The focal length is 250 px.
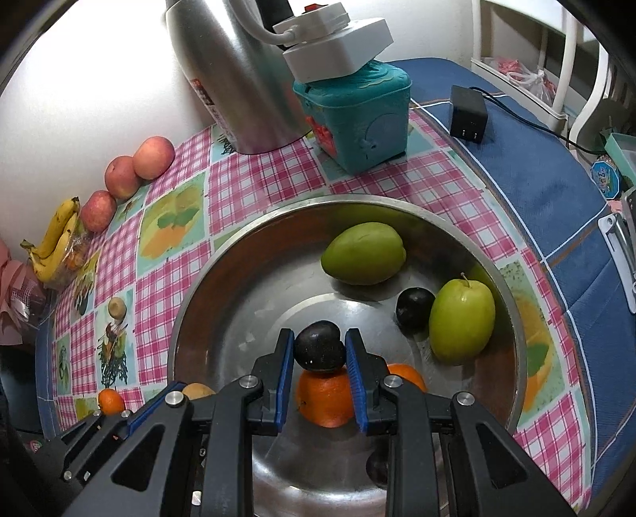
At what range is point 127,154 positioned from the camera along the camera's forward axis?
313 millimetres

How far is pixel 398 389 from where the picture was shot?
7.5cm

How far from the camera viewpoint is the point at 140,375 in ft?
0.64

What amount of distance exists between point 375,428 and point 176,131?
482 mm

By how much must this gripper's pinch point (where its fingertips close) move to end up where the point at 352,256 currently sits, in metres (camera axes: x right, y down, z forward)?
(0.021, -0.047, 0.018)

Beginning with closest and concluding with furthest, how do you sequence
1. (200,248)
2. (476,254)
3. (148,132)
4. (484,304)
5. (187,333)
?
1. (484,304)
2. (476,254)
3. (187,333)
4. (200,248)
5. (148,132)

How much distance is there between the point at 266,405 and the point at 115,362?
279 millimetres

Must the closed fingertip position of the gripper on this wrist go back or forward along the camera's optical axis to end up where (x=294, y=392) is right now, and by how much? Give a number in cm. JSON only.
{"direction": "forward", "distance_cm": 2.8}

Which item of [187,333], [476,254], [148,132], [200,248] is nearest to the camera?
[476,254]

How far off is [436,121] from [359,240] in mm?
211

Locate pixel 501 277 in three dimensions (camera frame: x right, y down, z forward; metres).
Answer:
(0.111, 0.002, 0.117)

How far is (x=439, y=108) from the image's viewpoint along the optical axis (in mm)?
229

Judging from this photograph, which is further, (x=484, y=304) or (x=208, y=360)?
(x=208, y=360)

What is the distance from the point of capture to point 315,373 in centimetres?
12.6

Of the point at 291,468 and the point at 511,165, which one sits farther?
the point at 511,165

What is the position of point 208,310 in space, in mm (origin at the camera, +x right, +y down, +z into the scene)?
(-85, 28, 176)

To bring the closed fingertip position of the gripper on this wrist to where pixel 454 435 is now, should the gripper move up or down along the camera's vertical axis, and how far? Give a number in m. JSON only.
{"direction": "down", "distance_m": 0.017}

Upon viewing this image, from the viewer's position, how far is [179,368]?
154 millimetres

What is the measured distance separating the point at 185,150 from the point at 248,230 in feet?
0.94

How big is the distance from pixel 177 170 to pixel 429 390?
1.378 feet

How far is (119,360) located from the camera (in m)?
0.21

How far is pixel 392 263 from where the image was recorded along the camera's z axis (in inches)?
5.70

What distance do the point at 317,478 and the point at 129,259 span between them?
33.4 centimetres

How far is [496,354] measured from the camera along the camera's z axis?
0.11 meters

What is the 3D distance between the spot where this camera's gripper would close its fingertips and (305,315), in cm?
4.9

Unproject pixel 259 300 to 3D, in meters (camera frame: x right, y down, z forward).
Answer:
(-0.045, 0.021, 0.188)

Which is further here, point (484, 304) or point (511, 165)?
point (511, 165)
